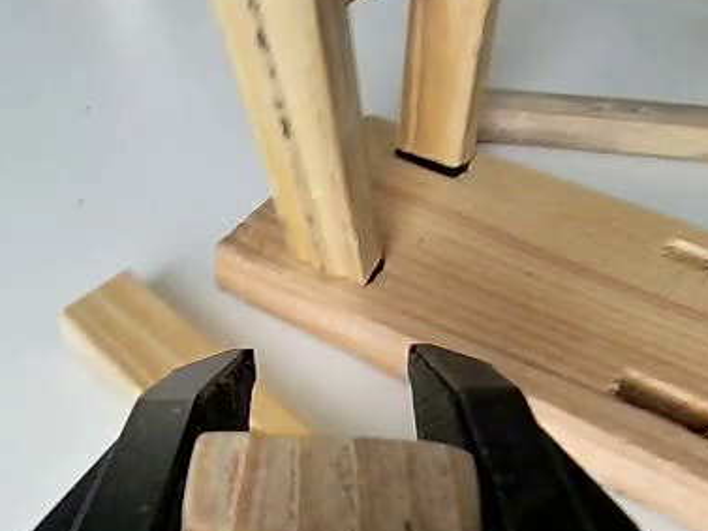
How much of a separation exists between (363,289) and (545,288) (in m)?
0.07

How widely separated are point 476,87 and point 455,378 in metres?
0.21

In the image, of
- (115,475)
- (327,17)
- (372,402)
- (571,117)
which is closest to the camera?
(115,475)

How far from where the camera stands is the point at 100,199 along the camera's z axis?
29.1 cm

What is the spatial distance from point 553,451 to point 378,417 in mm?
149

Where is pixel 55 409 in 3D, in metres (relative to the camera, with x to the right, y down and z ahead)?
(-0.111, 0.054, 0.201)

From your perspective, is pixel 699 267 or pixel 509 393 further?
pixel 699 267

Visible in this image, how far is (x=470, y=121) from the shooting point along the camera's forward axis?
276 millimetres

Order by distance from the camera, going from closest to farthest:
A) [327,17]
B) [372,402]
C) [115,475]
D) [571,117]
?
[115,475]
[327,17]
[372,402]
[571,117]

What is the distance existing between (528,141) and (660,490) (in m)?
0.21

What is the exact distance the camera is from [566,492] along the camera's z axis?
62 mm

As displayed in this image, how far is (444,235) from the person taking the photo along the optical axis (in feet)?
0.84

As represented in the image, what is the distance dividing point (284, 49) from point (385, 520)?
0.452 feet

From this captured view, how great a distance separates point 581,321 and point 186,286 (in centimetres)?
16.5

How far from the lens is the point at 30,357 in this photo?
0.709ft

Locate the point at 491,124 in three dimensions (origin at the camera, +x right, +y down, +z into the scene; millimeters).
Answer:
(76, -77, 334)

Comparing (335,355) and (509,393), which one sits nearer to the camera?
(509,393)

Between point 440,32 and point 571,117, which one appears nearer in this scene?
point 440,32

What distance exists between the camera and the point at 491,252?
0.25 metres

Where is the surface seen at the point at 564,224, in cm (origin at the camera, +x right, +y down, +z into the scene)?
(9.3, -1.7, 26.5)

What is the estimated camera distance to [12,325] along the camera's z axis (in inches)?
8.95

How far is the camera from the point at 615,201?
0.28 meters

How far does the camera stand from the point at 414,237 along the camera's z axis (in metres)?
0.25
